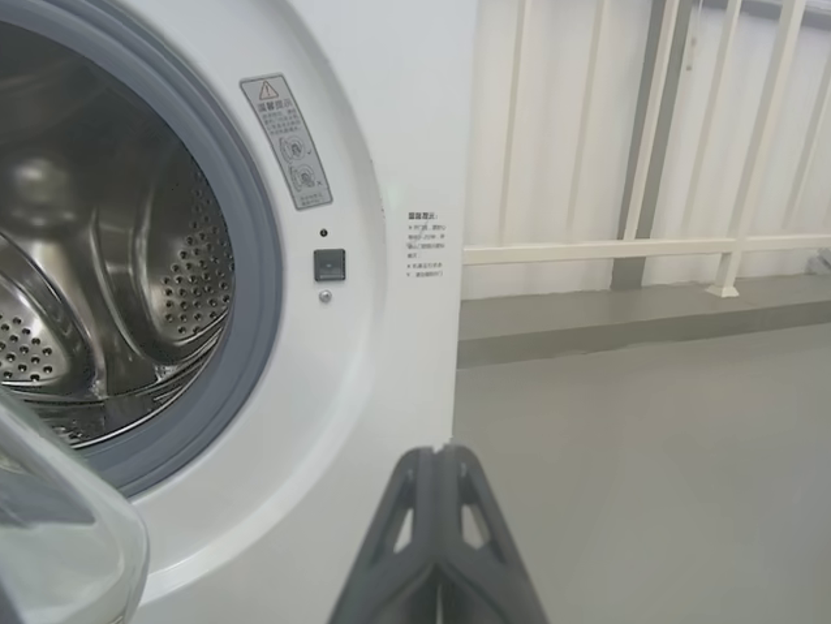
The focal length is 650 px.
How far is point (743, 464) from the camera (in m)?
1.10
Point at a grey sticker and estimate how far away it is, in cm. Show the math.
Pixel: (288, 142)
Edge pixels: (260, 77), (319, 206)
Size in the image = sqrt((319 - 260)^2 + (206 - 77)^2) = 142 px
Physical size ≈ 8.2 cm
Distance from the camera = focal length * physical size / size in the image = 650 * 8.2 / 142 = 37.5 cm
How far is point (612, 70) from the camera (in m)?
1.42
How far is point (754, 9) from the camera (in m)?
1.40
